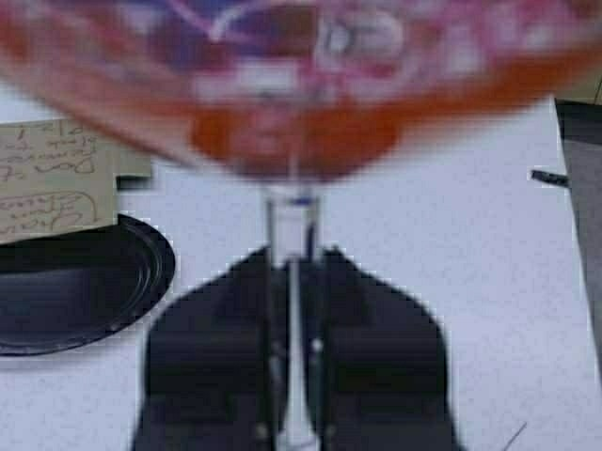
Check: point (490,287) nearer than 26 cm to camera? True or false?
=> false
